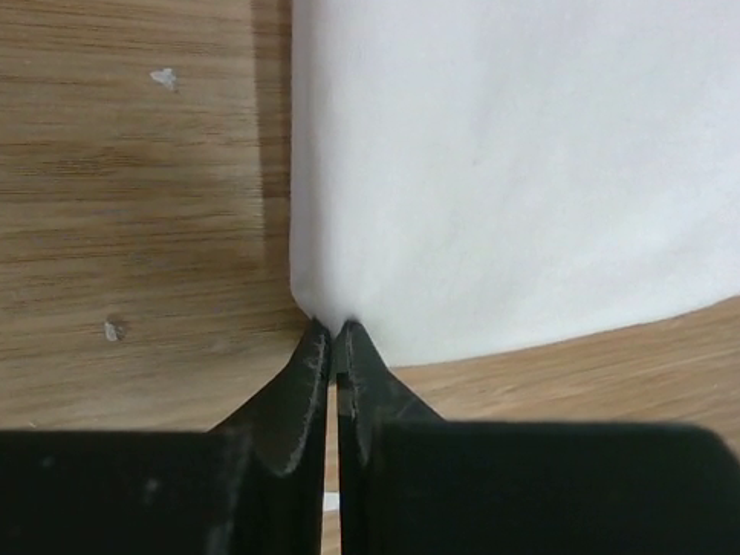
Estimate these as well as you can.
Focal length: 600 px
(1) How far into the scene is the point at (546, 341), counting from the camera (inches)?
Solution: roughly 7.2 inches
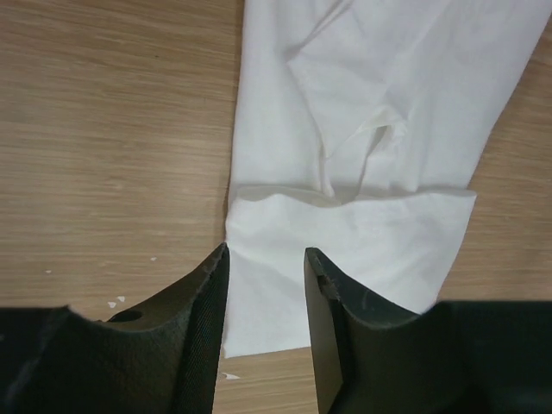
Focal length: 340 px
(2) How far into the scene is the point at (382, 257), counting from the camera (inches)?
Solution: roughly 12.5 inches
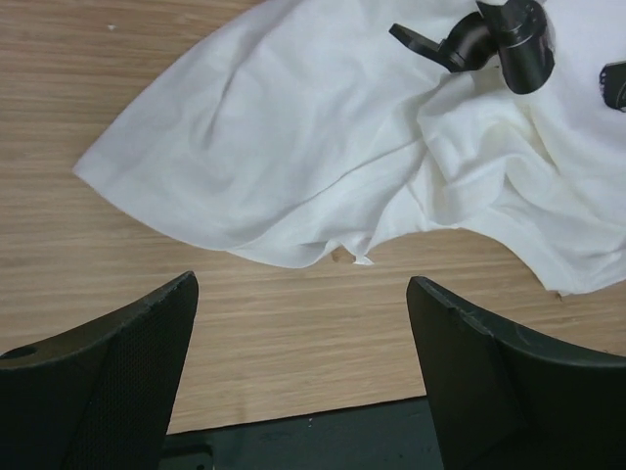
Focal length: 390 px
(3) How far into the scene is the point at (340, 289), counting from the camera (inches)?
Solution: roughly 12.4 inches
